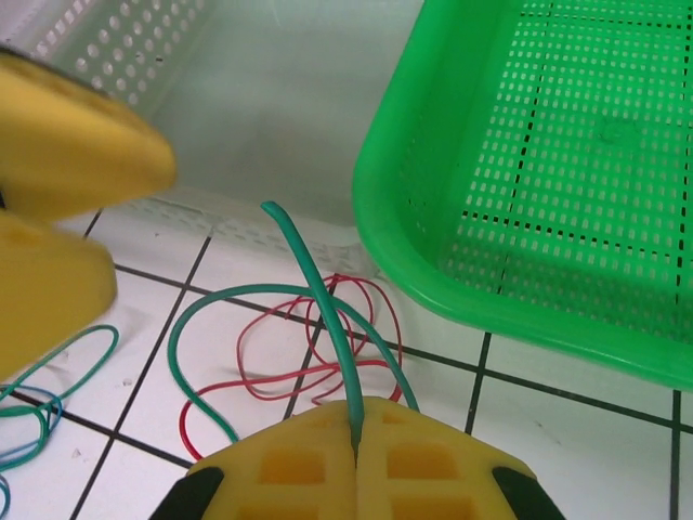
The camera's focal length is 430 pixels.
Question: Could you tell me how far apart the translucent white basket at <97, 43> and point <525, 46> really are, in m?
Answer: Roughly 0.324 m

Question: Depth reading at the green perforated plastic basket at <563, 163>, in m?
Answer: Roughly 0.288 m

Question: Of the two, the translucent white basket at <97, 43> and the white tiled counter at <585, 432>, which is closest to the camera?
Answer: The white tiled counter

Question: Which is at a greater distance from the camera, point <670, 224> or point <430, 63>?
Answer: Point <670, 224>

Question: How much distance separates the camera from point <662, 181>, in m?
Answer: Roughly 0.272 m

